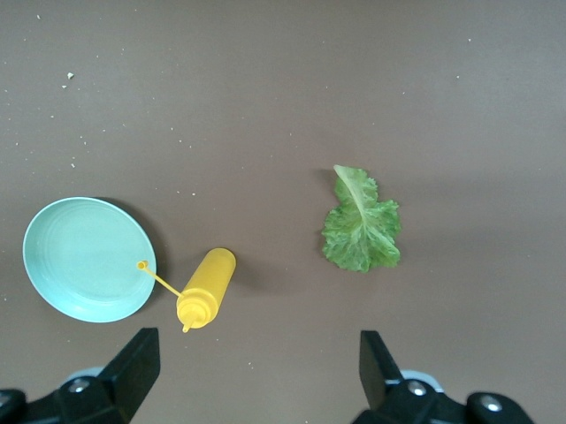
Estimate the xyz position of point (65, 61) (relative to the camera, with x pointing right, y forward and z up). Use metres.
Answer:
(-0.298, 0.459, 0.206)

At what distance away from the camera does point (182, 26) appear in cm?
44.5

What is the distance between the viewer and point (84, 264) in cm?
52.6

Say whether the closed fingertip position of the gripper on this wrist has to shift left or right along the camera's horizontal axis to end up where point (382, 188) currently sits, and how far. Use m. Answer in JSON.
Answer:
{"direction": "right", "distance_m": 0.150}

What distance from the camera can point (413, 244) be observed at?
51.0 cm

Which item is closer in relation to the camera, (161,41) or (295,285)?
(161,41)

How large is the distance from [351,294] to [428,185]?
0.658ft

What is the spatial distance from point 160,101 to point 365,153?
0.29 metres

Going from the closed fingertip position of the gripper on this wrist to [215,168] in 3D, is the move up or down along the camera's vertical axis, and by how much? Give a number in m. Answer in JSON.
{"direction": "up", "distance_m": 0.125}

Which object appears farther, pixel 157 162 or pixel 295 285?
pixel 295 285

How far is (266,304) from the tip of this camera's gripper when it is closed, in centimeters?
38.6

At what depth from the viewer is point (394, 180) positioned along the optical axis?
488 millimetres

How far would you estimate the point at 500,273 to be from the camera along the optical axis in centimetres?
51.6

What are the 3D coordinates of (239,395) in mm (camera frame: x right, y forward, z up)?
(-79, 583, -312)

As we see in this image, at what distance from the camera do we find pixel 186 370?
0.57 metres

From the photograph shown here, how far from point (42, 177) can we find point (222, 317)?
342 mm

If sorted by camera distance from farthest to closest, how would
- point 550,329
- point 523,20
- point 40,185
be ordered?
1. point 550,329
2. point 40,185
3. point 523,20

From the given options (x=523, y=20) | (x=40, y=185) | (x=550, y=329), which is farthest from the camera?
(x=550, y=329)

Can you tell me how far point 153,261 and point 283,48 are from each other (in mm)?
349

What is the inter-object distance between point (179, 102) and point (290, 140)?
160 millimetres

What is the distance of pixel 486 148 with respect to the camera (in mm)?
473

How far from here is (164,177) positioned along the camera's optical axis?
1.621ft

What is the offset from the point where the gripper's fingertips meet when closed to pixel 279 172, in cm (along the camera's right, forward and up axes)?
(0.3, 32.5, 11.8)

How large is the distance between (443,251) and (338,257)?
15.9 centimetres

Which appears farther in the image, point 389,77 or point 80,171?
point 80,171

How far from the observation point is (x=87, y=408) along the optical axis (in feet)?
0.31

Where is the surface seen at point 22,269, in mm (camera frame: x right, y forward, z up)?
(-416, 537, -89)
